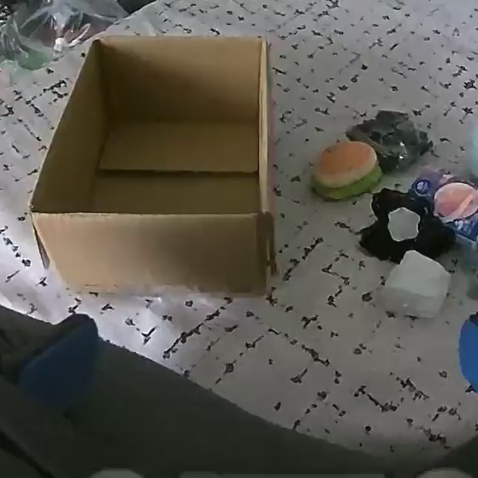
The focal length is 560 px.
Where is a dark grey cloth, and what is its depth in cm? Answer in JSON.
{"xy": [391, 136], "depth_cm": 47.4}
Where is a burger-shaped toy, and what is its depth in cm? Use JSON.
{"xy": [346, 172], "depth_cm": 45.2}
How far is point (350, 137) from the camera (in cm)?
49.9
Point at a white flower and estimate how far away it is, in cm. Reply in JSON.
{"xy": [397, 226], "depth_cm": 41.7}
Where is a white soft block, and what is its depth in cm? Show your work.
Location: (415, 283)
Edges: (402, 316), (430, 259)
Size in pixels = √((430 − 402)² + (316 − 259)²) = 64 px
Real size ≈ 4.6 cm
Depth = focal length × real size ÷ size in pixels = 560 × 4.6 ÷ 64 = 40.2 cm
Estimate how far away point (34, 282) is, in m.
0.399
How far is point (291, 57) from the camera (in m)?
0.595
